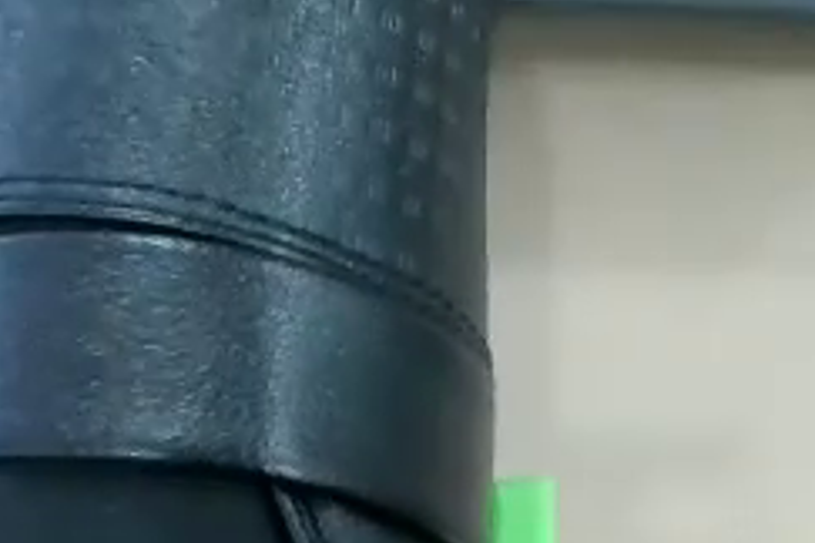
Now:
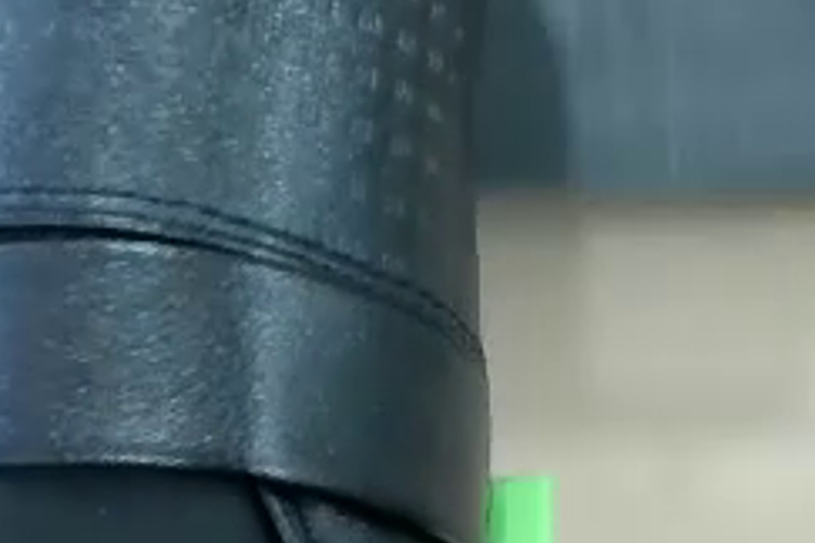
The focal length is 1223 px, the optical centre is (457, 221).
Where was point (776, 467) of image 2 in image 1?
[750, 324]
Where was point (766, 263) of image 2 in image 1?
[748, 126]
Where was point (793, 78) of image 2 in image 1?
out of view
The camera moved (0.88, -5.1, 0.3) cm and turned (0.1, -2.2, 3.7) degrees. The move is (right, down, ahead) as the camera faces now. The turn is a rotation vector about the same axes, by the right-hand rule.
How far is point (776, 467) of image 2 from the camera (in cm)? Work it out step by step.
In image 1: (750, 324)
Lens distortion: too large to triangulate
Estimated depth ≈ 37.4 cm
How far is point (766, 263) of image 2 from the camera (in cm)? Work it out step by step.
In image 1: (748, 126)
Lens distortion: small
With the camera's turn undone = (748, 126) rotated by (-0.1, 2.2, -3.7) degrees = (791, 107)
Parallax in y = 107 - 263 = -156 px
Pixels from centre = 107 - 221 = -114 px
Depth = (focal length · move down - pixels from centre · move ahead) / parallax = (1223 · (-5.1) - (-114) · 0.3) / (-156) = (-6237.3 - (-34.2)) / (-156) = -6203.1 / (-156) = 39.8 cm
